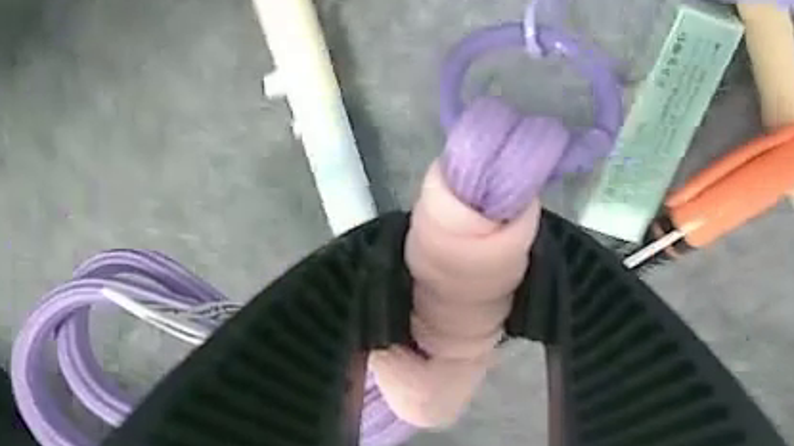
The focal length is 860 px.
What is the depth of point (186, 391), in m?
0.086
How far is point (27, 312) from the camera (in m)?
0.232
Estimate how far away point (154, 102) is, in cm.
21.2
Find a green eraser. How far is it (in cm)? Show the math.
Position in the image: (674, 96)
Opposite edges: (610, 234), (716, 6)
Apparent size = √((716 - 610)² + (234 - 6)²) = 251 px
True size ≈ 6.0 cm
Depth = focal length · true size / apparent size = 860 · 6.0 / 251 = 20.6 cm
